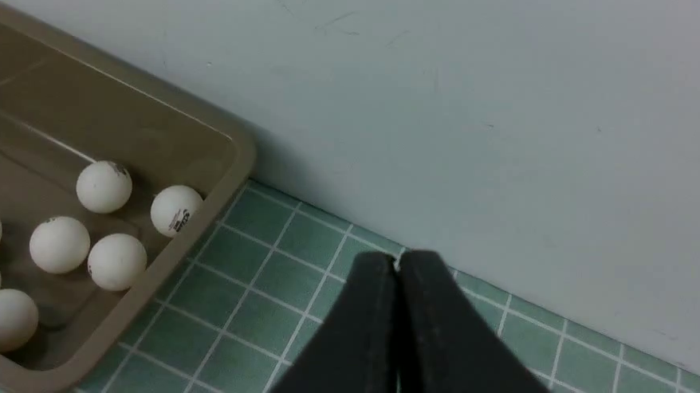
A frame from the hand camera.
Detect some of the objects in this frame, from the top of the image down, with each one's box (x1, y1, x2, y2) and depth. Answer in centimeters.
white ball: [76, 161, 132, 214]; 54.5 cm
white ball: [151, 185, 203, 238]; 53.8 cm
white ball: [29, 216, 90, 274]; 50.6 cm
white ball: [88, 234, 147, 291]; 50.2 cm

